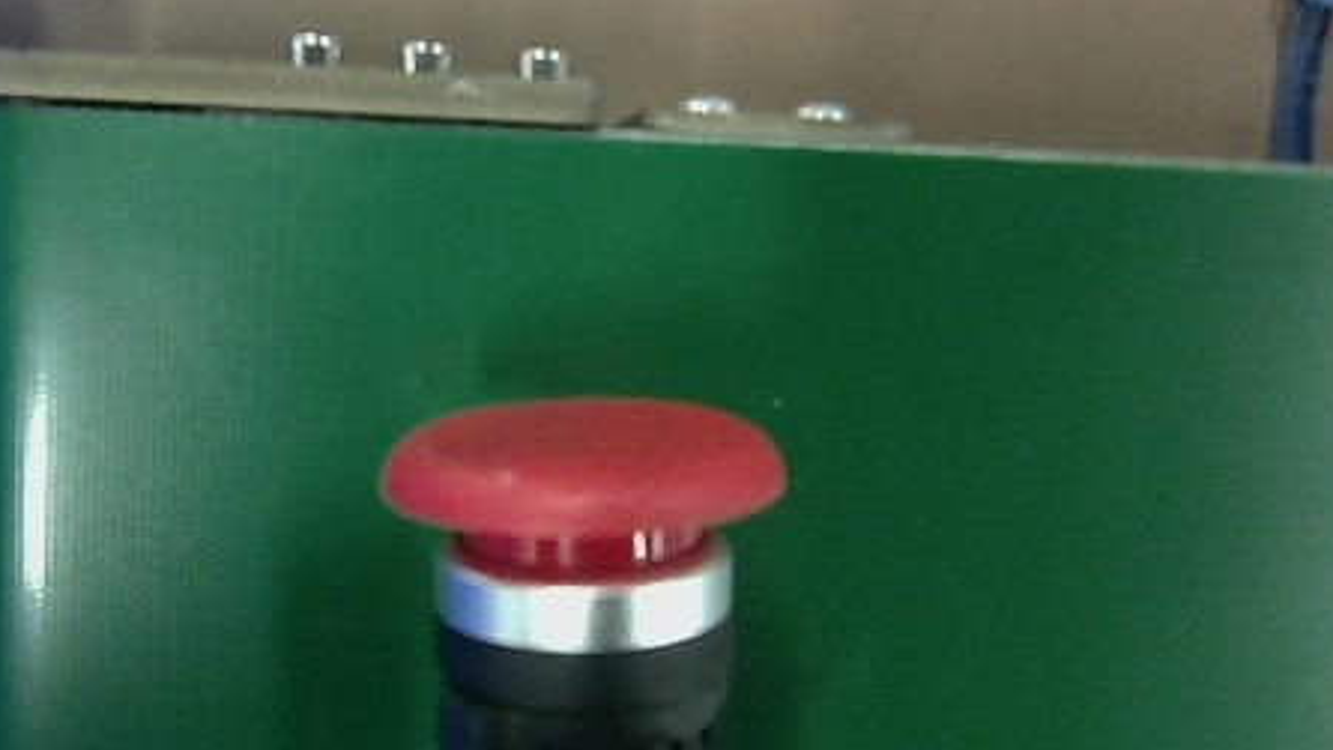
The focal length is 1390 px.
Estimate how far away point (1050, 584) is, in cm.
17.5
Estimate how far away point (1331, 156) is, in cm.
24.6
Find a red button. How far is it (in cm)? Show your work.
Pixel: (554, 488)
Endpoints: (384, 495), (784, 476)
Apparent span = √((784 - 384)² + (495 - 476)²) = 400 px
Real span ≈ 4.1 cm
Distance = focal length × real span / apparent span = 1390 × 4.1 / 400 = 14.2 cm
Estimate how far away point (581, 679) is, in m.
0.134
